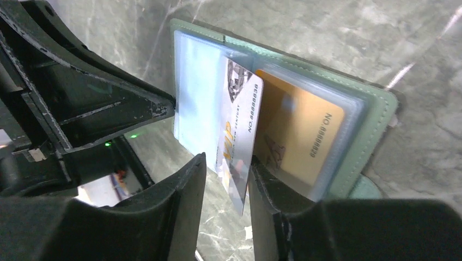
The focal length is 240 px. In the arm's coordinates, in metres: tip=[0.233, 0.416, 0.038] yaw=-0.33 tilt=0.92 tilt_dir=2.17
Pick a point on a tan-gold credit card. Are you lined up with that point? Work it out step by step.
Tan-gold credit card: pixel (297, 136)
Going straight down, the gripper lands at: (231, 156)
Error right in the image ≈ 0.042 m
Error up in the image ≈ 0.024 m
Image right, in the arm's axes = (cos(yaw), sin(yaw)) = (cos(-0.33), sin(-0.33)) = (0.946, -0.324)
Image up, in the arm's axes = (-sin(yaw), cos(yaw)) = (0.324, 0.946)
Move = error right × image right + error up × image up = 0.042 × (0.946, -0.324) + 0.024 × (0.324, 0.946) = (0.048, 0.009) m
Target = tip + move = (0.233, 0.416) + (0.048, 0.009) = (0.281, 0.425) m
Length of the move = √(0.048² + 0.009²) = 0.049 m
Lined up (within 0.02 m)? 0.049 ≥ 0.02, so no
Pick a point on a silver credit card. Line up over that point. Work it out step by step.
Silver credit card: pixel (242, 125)
Going straight down, the gripper lands at: (231, 156)
Error right in the image ≈ 0.012 m
Error up in the image ≈ 0.025 m
Image right, in the arm's axes = (cos(yaw), sin(yaw)) = (cos(-0.33), sin(-0.33)) = (0.946, -0.324)
Image up, in the arm's axes = (-sin(yaw), cos(yaw)) = (0.324, 0.946)
Move = error right × image right + error up × image up = 0.012 × (0.946, -0.324) + 0.025 × (0.324, 0.946) = (0.019, 0.020) m
Target = tip + move = (0.233, 0.416) + (0.019, 0.020) = (0.252, 0.436) m
Length of the move = √(0.019² + 0.020²) = 0.028 m
Lined up already (within 0.02 m)? 0.028 ≥ 0.02, so no
